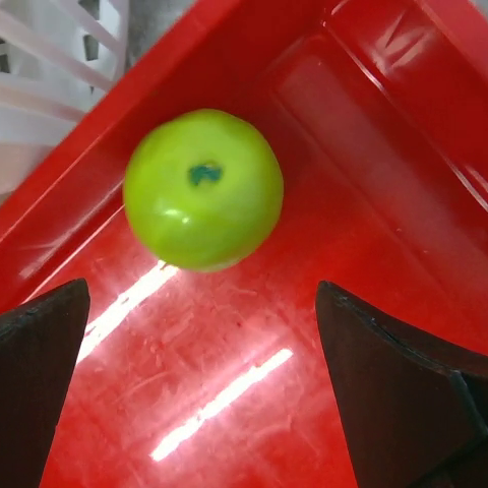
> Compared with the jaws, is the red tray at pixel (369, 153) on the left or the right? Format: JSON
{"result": "right"}
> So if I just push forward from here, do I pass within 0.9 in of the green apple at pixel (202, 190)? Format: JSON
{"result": true}
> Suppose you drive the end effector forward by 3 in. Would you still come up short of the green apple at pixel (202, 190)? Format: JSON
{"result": false}
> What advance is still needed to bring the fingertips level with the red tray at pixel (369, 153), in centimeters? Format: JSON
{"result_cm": 9.8}
